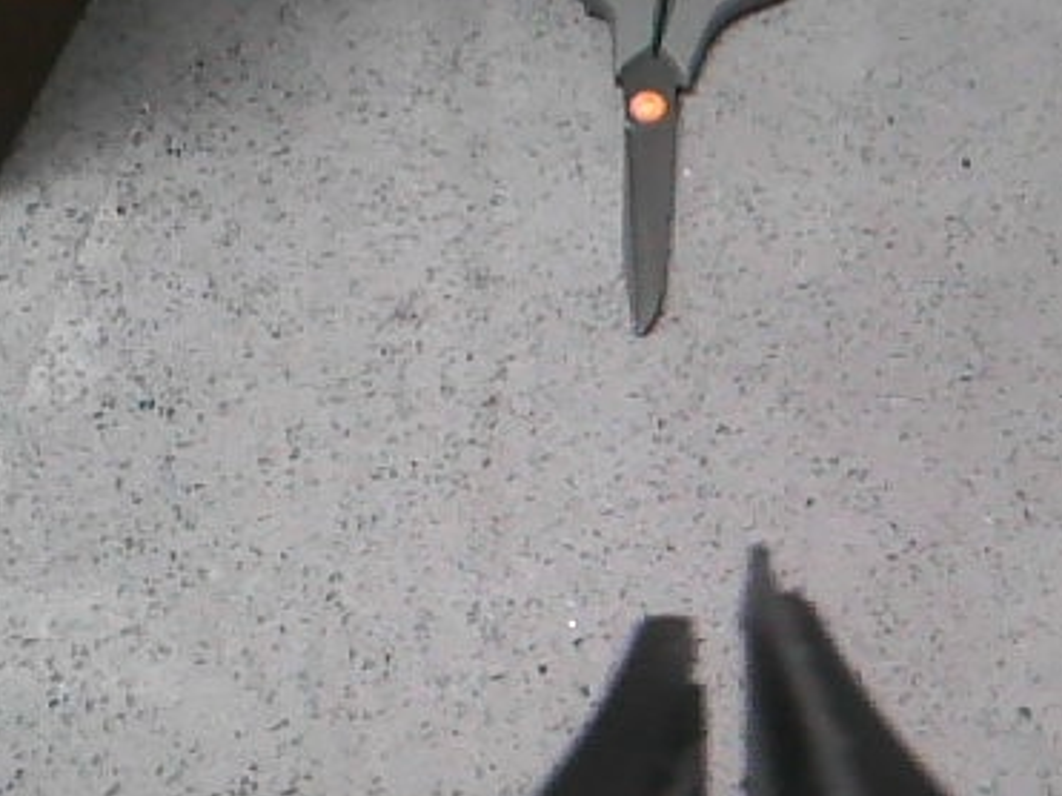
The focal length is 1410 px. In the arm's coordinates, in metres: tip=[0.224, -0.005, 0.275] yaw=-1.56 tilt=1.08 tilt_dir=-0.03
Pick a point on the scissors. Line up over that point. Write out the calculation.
Scissors: at (659, 21)
Spot straight below the gripper: (742, 717)
Offset right in the picture ≈ -0.008 m
Offset up in the picture ≈ 0.302 m
Picture right, in the arm's axes = (cos(yaw), sin(yaw)) = (cos(-1.56), sin(-1.56)) = (0.011, -1.000)
Picture up, in the arm's axes = (-sin(yaw), cos(yaw)) = (1.000, 0.011)
Move = offset right × picture right + offset up × picture up = -0.008 × (0.011, -1.000) + 0.302 × (1.000, 0.011) = (0.302, 0.011) m
Goal = tip + move = (0.224, -0.005) + (0.302, 0.011) = (0.526, 0.006) m
Length of the move = √(0.302² + 0.011²) = 0.302 m
Lined up before moving (within 0.02 m)? 0.302 ≥ 0.02, so no
